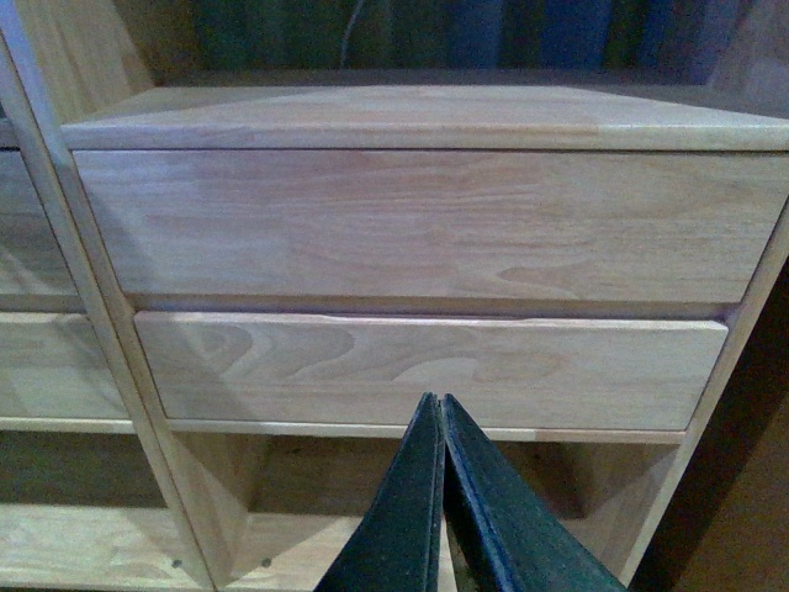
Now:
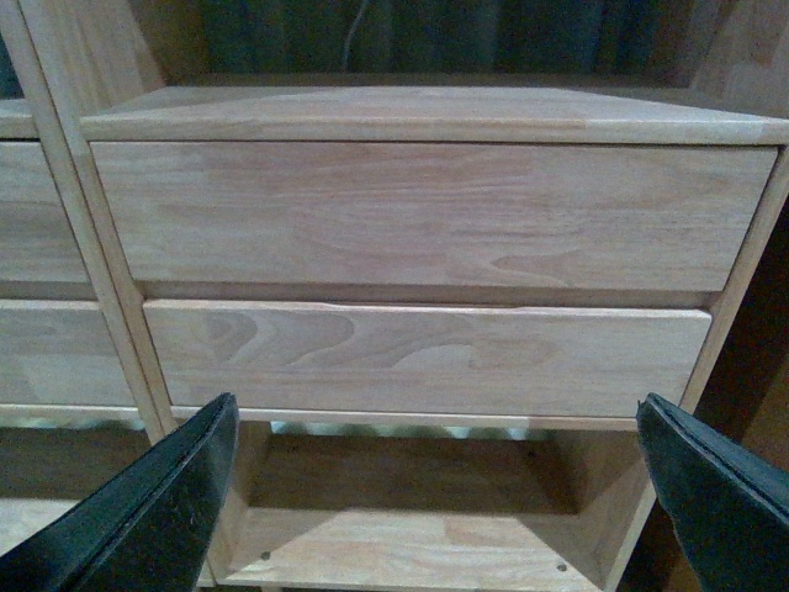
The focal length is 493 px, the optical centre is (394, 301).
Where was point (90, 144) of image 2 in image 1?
[73, 153]
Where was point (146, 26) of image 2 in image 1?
[132, 24]
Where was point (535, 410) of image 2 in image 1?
[543, 422]
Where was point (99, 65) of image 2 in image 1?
[81, 68]
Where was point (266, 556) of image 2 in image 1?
[267, 563]
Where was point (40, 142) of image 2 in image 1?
[19, 151]
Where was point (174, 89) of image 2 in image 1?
[163, 90]
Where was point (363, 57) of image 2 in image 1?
[362, 51]
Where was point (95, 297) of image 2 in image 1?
[84, 310]
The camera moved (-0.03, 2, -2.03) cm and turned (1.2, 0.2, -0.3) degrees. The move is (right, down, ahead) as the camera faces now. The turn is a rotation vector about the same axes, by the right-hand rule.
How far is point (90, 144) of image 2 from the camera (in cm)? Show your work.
Match in image 1: (73, 153)
Lens distortion: small
Corrected for the turn = (73, 153) rotated by (-1.2, -0.2, 0.3) degrees = (73, 162)
Parallax in y = 162 - 144 = 18 px
Pixels from centre = 162 - 301 = -139 px
Depth = (focal length * move down - pixels from centre * move ahead) / parallax = (493 * 2 - (-139) * (-2.03)) / 18 = (986 - 282.17) / 18 = 703.83 / 18 = 39.1 cm
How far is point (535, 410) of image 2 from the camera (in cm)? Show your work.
Match in image 1: (543, 422)
Lens distortion: small
Corrected for the turn = (543, 422) rotated by (-1.2, -0.2, 0.3) degrees = (541, 434)
Parallax in y = 434 - 410 = 24 px
Pixels from centre = 434 - 301 = 133 px
Depth = (focal length * move down - pixels from centre * move ahead) / parallax = (493 * 2 - 133 * (-2.03)) / 24 = (986 - (-269.99)) / 24 = 1255.99 / 24 = 52.3 cm
